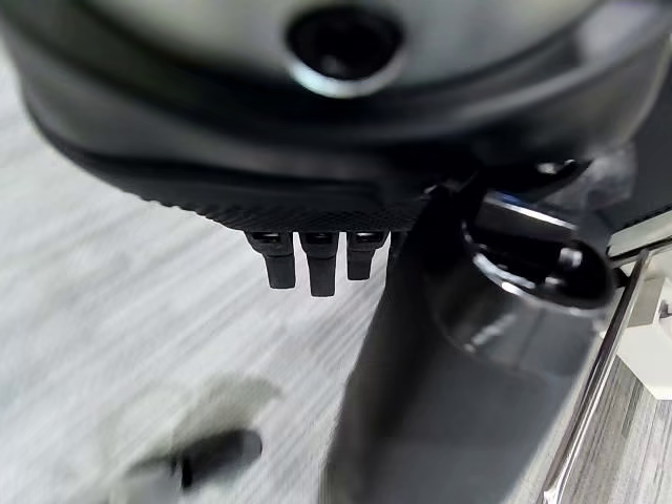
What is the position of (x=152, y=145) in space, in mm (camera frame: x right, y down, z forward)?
(-36, -22, 58)

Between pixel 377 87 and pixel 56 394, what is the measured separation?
670mm

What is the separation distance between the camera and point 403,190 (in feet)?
0.210

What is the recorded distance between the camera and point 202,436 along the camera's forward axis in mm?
541

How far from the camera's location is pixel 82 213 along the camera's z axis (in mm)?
575

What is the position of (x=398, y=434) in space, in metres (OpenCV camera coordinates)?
(0.010, 0.037, 0.070)

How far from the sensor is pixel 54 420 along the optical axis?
0.472 m

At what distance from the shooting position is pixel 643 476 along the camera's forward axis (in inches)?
35.78

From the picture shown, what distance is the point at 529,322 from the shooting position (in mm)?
54

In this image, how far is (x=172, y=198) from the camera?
7.2 cm

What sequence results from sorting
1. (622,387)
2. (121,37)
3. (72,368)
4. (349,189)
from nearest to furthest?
(121,37) → (349,189) → (72,368) → (622,387)

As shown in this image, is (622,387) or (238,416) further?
(622,387)

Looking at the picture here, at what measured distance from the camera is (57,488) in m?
0.451

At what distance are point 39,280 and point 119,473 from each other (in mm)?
335

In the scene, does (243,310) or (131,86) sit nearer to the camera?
(131,86)

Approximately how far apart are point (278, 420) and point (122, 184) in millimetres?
622

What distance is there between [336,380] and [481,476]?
63.0 centimetres

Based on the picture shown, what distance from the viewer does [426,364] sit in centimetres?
6.4

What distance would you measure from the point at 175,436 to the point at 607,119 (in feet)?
2.163

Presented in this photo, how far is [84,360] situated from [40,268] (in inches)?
6.82

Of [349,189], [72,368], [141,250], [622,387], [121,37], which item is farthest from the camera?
[622,387]

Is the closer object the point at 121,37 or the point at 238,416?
the point at 121,37

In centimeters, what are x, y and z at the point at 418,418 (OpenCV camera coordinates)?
(1.4, 3.2, 6.7)
